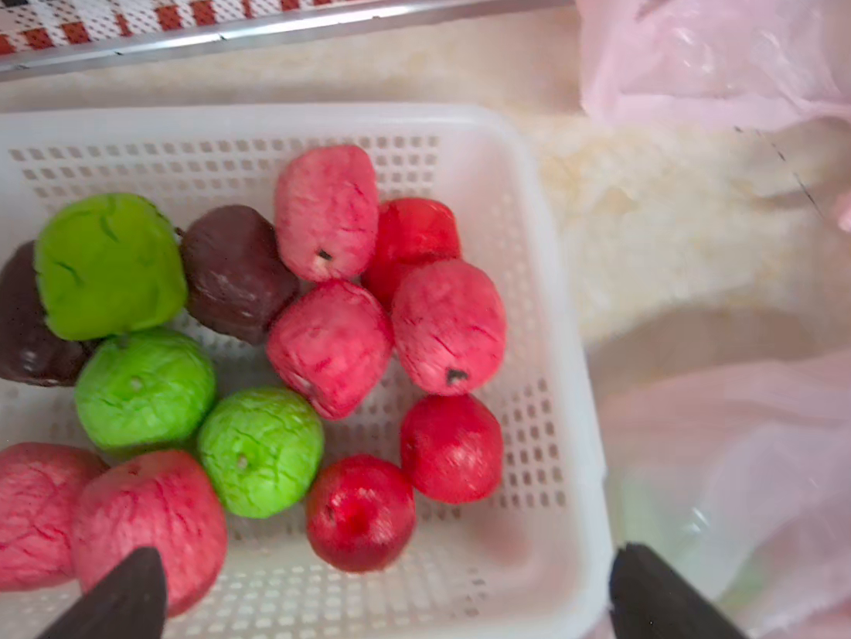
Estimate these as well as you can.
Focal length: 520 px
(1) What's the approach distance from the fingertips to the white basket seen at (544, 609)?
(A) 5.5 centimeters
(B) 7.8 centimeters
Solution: (B) 7.8 centimeters
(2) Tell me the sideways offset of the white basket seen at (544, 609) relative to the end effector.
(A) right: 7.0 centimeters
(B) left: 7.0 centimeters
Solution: (A) right: 7.0 centimeters
